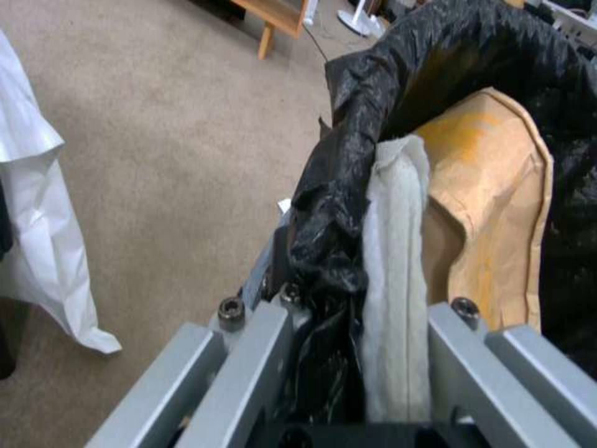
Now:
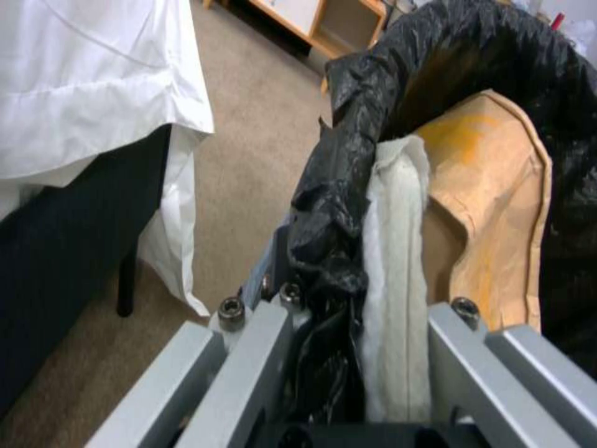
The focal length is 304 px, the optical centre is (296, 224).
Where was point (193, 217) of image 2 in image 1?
[78, 242]
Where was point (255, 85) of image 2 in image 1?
[180, 60]
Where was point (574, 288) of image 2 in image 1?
moved
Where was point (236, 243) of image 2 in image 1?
[157, 252]
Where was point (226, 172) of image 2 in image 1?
[143, 168]
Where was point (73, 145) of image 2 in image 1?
out of view
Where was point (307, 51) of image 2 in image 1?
[242, 15]
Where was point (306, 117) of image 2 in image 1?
[242, 90]
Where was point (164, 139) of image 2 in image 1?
out of view
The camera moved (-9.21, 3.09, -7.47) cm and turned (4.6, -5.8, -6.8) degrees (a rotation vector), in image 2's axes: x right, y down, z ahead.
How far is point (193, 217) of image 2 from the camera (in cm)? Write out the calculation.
Same point in image 1: (78, 242)
Lens distortion: small
Without the rotation = (78, 242) rotated by (-4.6, 5.8, 6.8) degrees = (119, 242)
Parallax in x = 119 - 193 = -74 px
Pixels from centre = 119 - 296 = -177 px
Depth = (focal length · move right - pixels from centre · move ahead) / parallax = (304 · (-9.21) - (-177) · (-7.47)) / (-74) = (-2799.84 - 1322.19) / (-74) = -4122.03 / (-74) = 55.7 cm
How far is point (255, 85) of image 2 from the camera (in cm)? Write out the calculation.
Same point in image 1: (180, 60)
Lens distortion: small, but non-square pixels can throw off triangulation
Depth ≈ 130.2 cm
